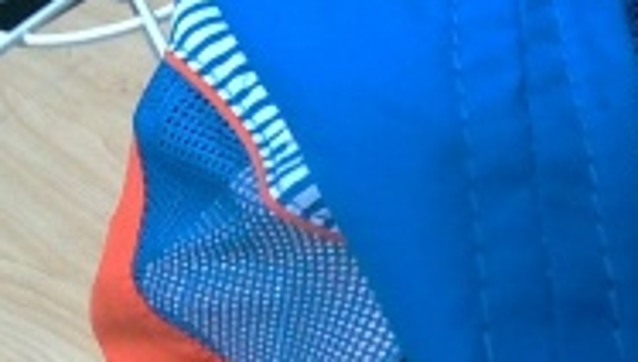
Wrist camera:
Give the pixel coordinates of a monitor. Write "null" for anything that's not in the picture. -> null
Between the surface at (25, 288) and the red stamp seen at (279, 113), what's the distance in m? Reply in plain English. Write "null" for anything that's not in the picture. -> null
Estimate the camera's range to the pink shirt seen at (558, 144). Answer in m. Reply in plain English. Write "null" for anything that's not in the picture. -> null
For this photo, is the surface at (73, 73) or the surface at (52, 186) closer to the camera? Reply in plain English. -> The surface at (52, 186), by the look of it.
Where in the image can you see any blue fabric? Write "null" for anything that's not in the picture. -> (510, 189)
